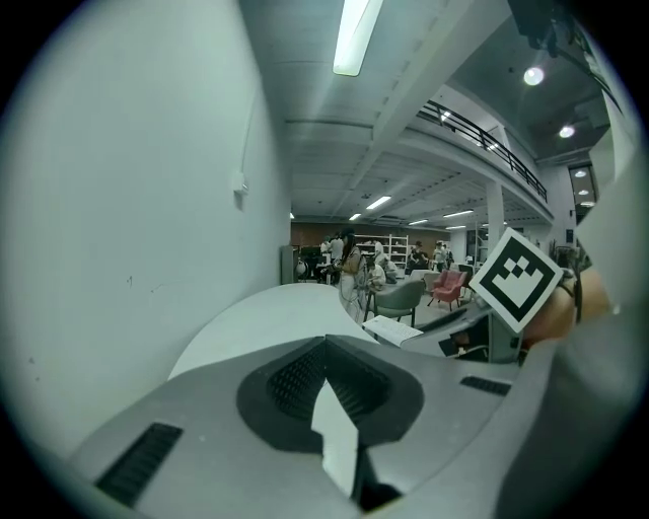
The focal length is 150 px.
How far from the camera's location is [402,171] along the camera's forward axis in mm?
2685

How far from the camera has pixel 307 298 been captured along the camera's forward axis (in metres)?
0.82

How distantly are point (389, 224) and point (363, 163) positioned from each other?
299.0 cm

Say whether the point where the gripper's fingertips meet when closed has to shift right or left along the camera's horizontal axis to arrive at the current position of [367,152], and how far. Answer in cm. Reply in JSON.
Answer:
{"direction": "right", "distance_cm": 68.6}

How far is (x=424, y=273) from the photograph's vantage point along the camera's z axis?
13.295 ft

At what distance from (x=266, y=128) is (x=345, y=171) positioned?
229.0 centimetres

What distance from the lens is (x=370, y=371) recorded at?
0.06 meters

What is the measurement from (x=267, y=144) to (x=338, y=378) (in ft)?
4.67

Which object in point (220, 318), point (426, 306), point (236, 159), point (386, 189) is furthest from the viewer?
point (386, 189)

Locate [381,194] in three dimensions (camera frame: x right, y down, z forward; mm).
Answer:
(1607, -1843, 3837)

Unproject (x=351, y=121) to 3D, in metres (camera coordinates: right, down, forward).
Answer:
(0.344, -1.707, 1.456)

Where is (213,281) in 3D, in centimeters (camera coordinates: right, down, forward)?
(-42.0, 7.7, 51.3)

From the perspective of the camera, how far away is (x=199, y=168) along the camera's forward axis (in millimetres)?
373

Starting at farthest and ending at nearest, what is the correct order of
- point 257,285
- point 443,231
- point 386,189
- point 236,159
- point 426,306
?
point 443,231 > point 386,189 > point 426,306 > point 257,285 > point 236,159

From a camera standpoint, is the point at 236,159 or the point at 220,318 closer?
the point at 220,318

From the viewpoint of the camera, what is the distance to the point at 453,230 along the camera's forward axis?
4.51m

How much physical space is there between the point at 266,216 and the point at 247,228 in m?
0.38

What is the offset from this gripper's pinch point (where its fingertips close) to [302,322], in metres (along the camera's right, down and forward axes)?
(-0.083, 0.176, 0.433)

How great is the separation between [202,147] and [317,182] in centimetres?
339.2

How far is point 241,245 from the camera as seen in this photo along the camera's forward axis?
76.7 centimetres

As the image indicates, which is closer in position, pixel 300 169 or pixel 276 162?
pixel 276 162

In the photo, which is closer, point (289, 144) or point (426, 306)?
point (289, 144)

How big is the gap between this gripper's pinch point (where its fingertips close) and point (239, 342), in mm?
418

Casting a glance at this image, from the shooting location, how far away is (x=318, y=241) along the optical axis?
494.1 centimetres

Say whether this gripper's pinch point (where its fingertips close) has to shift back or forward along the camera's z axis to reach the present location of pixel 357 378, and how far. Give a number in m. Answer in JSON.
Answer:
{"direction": "back", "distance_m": 0.042}

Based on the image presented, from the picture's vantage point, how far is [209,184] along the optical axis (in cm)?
44.5

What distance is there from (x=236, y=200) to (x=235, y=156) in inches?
8.42
